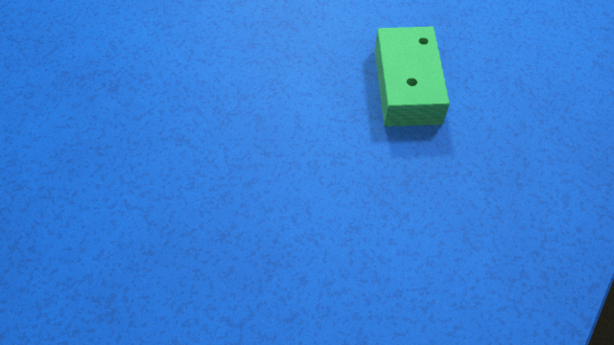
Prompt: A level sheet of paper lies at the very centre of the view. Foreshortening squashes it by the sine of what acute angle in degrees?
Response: 59

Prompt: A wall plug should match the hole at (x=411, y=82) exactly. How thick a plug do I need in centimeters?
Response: 0.8

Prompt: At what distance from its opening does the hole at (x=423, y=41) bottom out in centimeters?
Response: 0.6

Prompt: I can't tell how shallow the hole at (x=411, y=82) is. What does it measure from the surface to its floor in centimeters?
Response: 0.6

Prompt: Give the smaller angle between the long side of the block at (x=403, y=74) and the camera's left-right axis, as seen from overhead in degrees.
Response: 88

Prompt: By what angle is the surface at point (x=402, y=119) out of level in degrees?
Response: 90

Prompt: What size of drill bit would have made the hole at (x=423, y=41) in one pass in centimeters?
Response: 0.7

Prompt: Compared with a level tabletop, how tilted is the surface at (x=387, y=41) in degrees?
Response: 0

